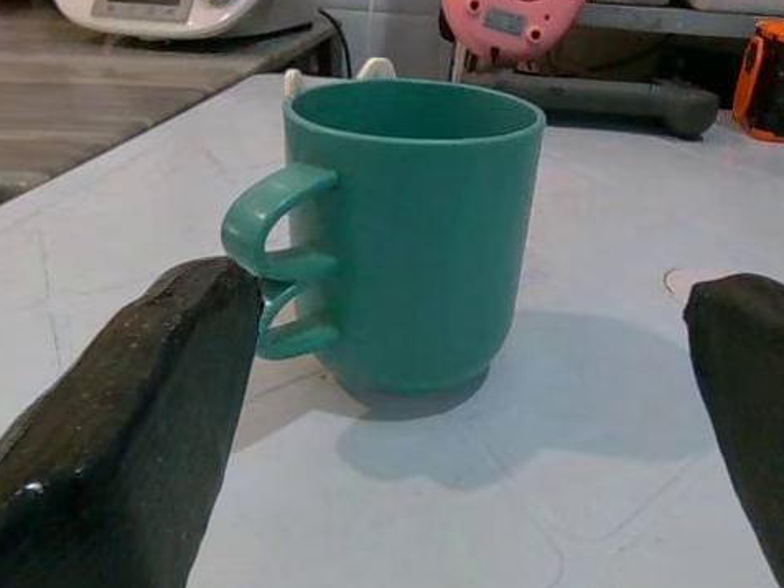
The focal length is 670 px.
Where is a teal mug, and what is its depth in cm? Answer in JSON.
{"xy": [407, 238], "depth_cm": 18.3}
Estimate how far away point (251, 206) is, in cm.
16.9
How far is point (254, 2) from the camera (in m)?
0.720
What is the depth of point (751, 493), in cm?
8.5
